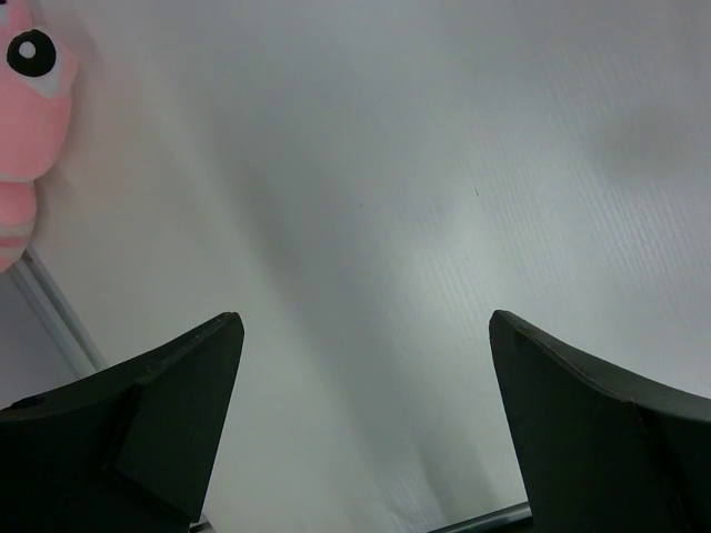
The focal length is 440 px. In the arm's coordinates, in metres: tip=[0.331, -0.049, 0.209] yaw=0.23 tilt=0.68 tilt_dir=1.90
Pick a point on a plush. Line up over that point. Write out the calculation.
Plush: pixel (38, 67)
Spot straight below the gripper: (388, 243)
Gap right in the image ≈ -0.209 m
Gap up in the image ≈ 0.119 m
Image right, in the arm's axes = (cos(yaw), sin(yaw)) = (cos(0.23), sin(0.23)) = (0.974, 0.228)
Image up, in the arm's axes = (-sin(yaw), cos(yaw)) = (-0.228, 0.974)
Move = gap right × image right + gap up × image up = -0.209 × (0.974, 0.228) + 0.119 × (-0.228, 0.974) = (-0.231, 0.068) m
Target = tip + move = (0.331, -0.049) + (-0.231, 0.068) = (0.100, 0.019) m
Distance to move = √((-0.231)² + 0.068²) = 0.241 m
Already lined up (within 0.02 m)? 0.241 ≥ 0.02, so no
